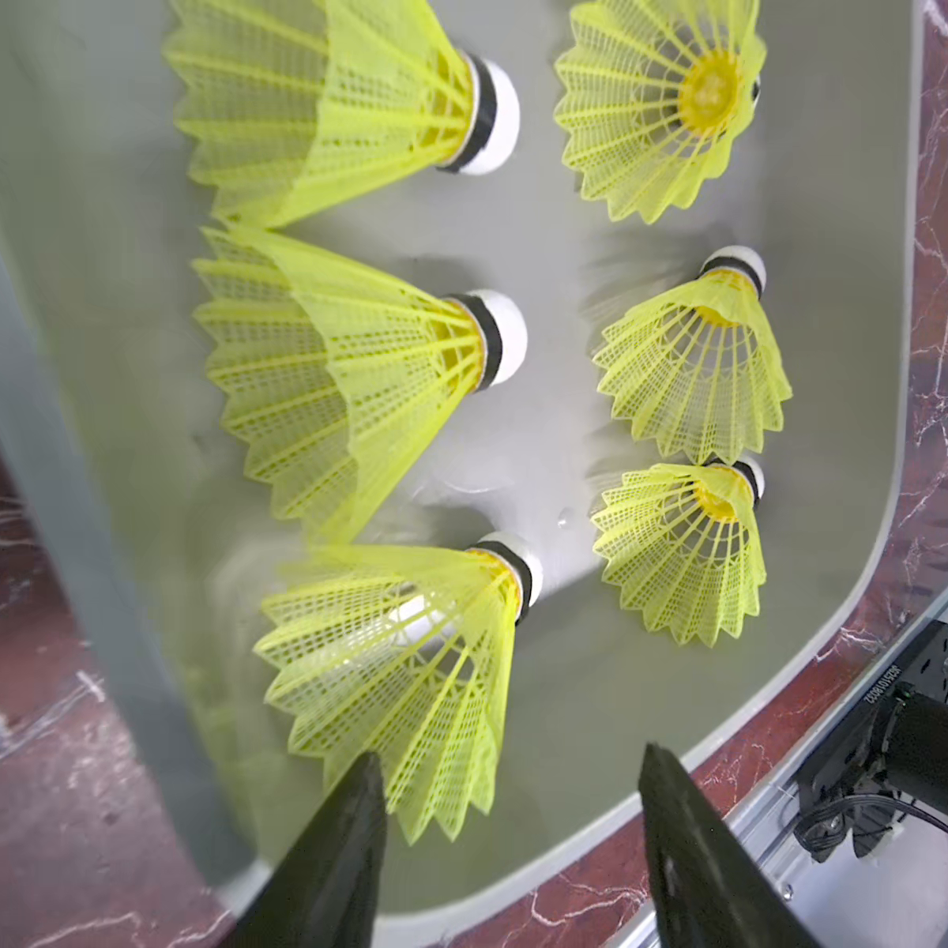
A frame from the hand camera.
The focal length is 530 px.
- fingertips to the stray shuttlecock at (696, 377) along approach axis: 12.1 cm.
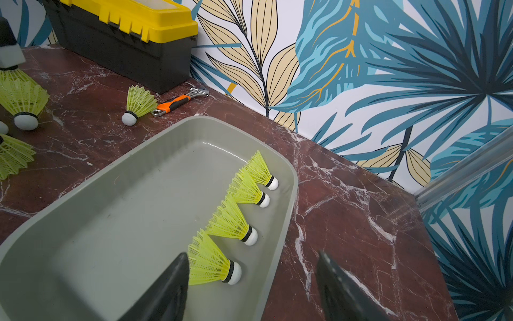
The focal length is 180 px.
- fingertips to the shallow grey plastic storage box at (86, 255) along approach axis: 9.0 cm.
